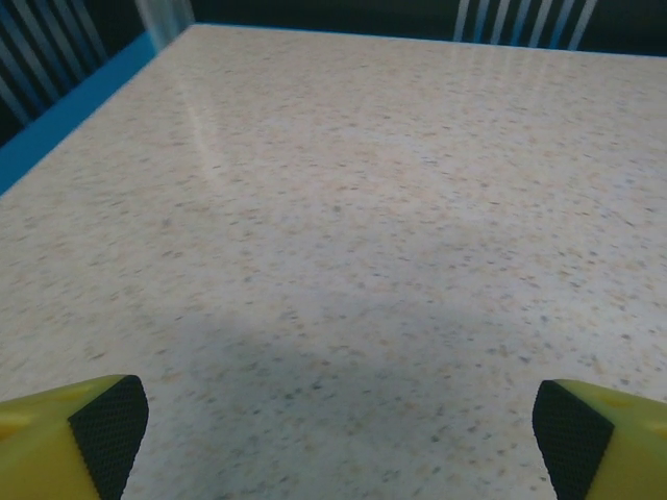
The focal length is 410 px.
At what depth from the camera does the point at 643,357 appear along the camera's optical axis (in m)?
0.181

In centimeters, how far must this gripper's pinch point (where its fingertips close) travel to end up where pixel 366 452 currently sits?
8.3

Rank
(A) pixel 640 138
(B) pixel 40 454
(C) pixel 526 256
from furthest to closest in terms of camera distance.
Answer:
(A) pixel 640 138 > (C) pixel 526 256 > (B) pixel 40 454

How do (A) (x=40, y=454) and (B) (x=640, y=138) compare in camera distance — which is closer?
(A) (x=40, y=454)

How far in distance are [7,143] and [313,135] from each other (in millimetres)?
248

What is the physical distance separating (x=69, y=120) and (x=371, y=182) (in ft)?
0.884

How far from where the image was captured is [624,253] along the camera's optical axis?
219mm

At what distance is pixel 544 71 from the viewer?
350 millimetres

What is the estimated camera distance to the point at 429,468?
6.15 inches

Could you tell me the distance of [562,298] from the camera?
0.665 feet

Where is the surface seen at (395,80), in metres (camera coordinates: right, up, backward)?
(0.053, 0.145, -0.347)

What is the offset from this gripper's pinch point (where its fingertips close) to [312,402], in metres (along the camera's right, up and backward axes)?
(-0.010, -0.032, -0.081)

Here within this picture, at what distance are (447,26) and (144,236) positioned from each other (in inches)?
14.05

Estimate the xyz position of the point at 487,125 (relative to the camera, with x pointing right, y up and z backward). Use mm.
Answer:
(114, 92, -300)

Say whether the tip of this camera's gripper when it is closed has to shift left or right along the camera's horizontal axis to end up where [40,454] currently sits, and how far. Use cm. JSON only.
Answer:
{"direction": "left", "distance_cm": 4.6}

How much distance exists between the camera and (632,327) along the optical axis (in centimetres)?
19.1

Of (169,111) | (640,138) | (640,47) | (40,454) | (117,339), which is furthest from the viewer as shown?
(640,47)

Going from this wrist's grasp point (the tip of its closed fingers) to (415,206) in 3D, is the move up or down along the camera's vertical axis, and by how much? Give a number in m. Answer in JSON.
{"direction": "up", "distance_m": 0.060}

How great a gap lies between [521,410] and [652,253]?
0.413 feet

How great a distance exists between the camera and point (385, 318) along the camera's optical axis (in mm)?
200

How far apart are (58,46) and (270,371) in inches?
14.12

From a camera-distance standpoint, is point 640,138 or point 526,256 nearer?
point 526,256

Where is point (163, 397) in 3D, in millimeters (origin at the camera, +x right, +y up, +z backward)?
(-75, -65, -178)

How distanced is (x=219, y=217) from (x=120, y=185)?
0.081 meters

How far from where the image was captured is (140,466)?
16.0 cm

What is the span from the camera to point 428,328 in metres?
0.195
